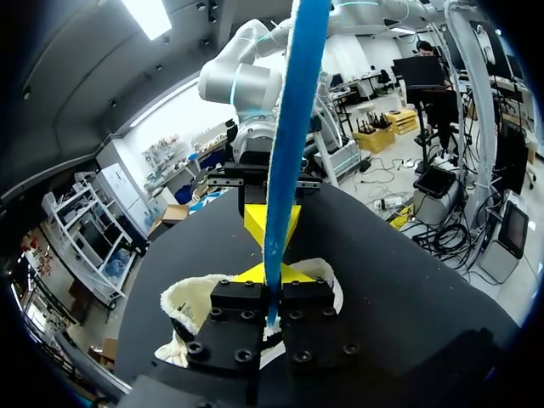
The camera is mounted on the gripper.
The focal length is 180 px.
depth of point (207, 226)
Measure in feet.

1.7

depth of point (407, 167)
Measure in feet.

4.6

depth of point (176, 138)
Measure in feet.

13.3

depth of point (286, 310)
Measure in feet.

0.2

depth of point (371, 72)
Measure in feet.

14.2

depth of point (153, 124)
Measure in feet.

12.2

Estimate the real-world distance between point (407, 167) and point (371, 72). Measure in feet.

17.6

